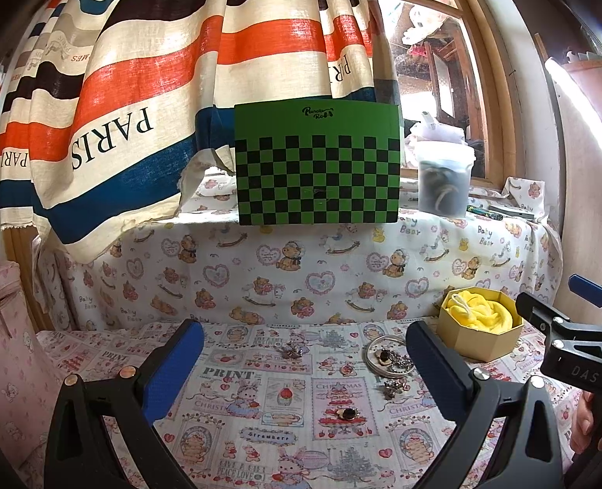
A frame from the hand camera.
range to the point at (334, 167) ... 23.2 centimetres.
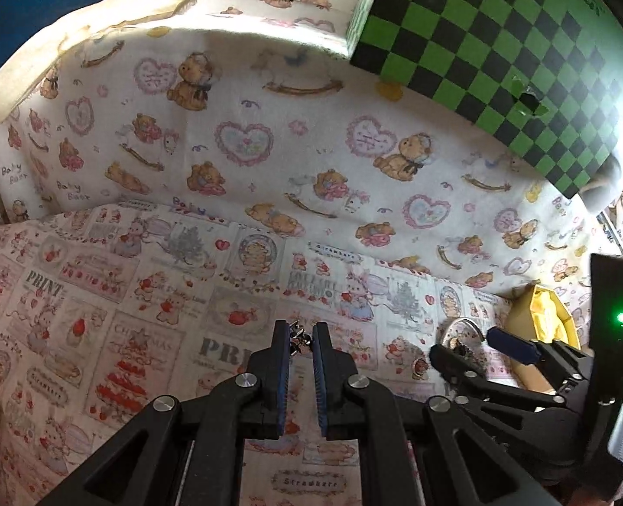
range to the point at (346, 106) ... 12.6 centimetres.
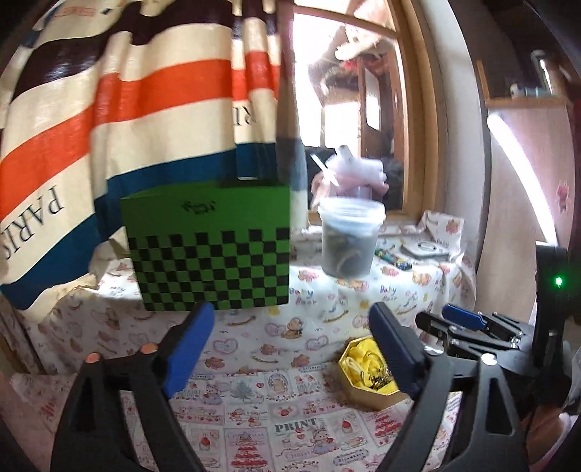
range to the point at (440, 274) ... 32.9 centimetres.
